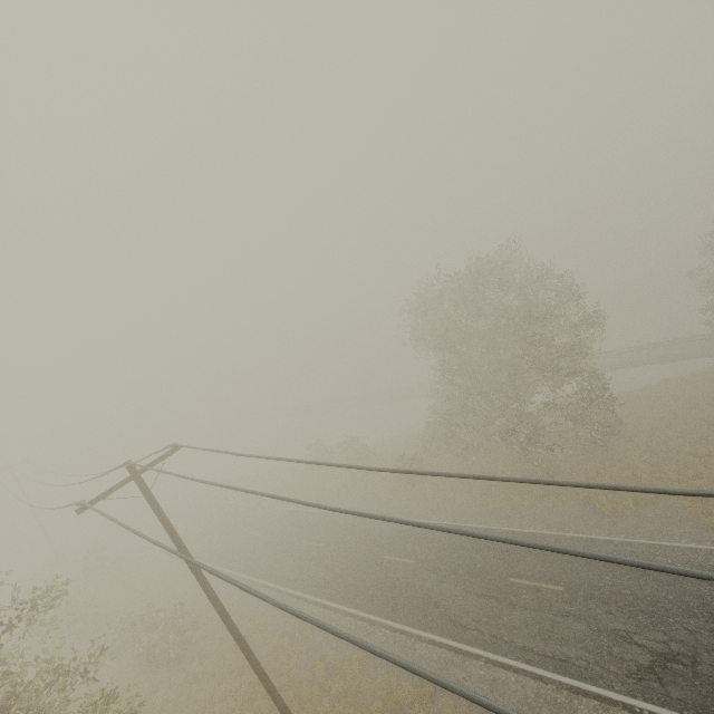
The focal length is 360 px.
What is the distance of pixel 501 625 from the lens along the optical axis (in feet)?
47.7

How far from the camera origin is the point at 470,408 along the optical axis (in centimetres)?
2662

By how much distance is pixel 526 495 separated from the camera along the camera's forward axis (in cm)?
2197

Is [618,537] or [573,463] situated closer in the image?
[618,537]

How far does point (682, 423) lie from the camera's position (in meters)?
23.9

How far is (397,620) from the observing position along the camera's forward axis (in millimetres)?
16547

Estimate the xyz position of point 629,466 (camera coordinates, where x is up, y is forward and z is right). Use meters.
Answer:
(-6.73, 21.88, 16.71)

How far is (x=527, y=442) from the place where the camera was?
2230 centimetres

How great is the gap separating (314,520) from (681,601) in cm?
2192

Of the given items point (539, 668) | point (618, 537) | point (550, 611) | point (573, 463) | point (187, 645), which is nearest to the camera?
point (539, 668)

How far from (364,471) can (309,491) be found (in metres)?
5.55

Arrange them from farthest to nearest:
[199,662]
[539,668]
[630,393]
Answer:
[630,393], [199,662], [539,668]

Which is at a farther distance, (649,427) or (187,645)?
(649,427)

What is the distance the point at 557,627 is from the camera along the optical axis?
13656 millimetres

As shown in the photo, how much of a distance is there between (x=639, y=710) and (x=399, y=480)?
64.1ft

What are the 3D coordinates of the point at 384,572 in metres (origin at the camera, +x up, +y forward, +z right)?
(-11.94, 19.75, 1.51)

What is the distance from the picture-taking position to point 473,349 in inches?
1002

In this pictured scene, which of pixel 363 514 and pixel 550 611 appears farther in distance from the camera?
pixel 550 611
